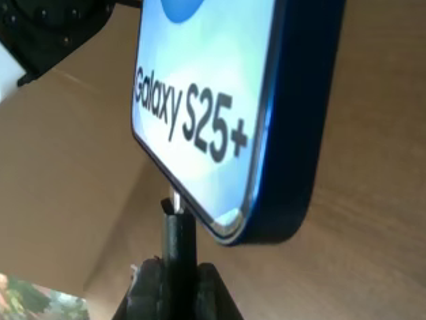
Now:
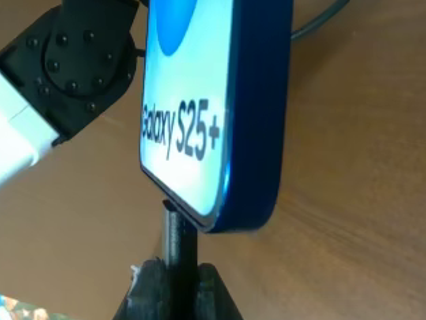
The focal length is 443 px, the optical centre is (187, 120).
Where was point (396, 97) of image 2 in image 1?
[382, 61]
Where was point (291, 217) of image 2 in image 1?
hidden
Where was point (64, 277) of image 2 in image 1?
[25, 243]
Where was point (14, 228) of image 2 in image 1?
out of view
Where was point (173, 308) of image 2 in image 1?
on the gripper
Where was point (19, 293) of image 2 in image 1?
out of view
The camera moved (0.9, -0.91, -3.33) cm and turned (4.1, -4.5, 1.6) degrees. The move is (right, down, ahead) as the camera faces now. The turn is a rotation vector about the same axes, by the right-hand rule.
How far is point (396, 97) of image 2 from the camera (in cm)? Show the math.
Same point in image 1: (382, 61)
Lens distortion: small
Without the rotation = (382, 61) rotated by (-4.1, 4.5, -1.6) degrees = (422, 85)
Disparity in x = 422 - 396 = 26 px
Pixels from centre = 422 - 187 = 235 px
Depth = (focal length * move right - pixels from centre * move ahead) / disparity = (443 * 0.9 - 235 * (-3.33)) / 26 = (398.7 - (-782.55)) / 26 = 1181.25 / 26 = 45.4 cm
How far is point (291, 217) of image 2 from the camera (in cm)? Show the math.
Same point in image 1: hidden, so can't triangulate
Depth: about 54.5 cm
